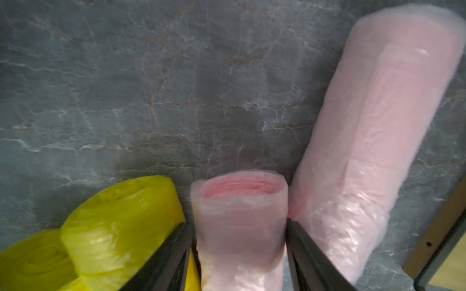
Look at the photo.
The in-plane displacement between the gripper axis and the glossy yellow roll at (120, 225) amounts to 2 inches to the left and 1 inch up.
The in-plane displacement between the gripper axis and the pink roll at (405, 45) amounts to 3 inches to the right and 4 inches up.
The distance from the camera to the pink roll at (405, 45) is 3 inches.
